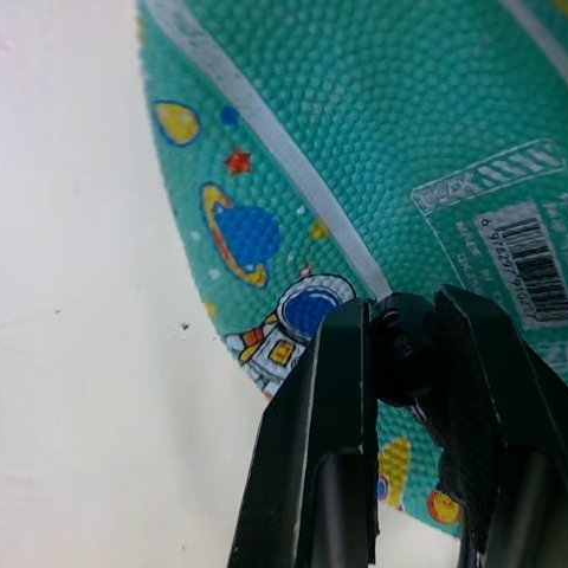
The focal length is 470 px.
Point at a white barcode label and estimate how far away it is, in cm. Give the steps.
Pixel: (512, 231)
Endpoints: (504, 280), (556, 257)
Size in pixels = √((556 - 504)² + (280 - 257)²) = 57 px
True size ≈ 1.1 cm
Distance = focal length · true size / size in pixels = 470 · 1.1 / 57 = 9.1 cm
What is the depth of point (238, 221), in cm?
9.6
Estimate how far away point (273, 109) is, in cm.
8.6
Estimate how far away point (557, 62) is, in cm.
6.9
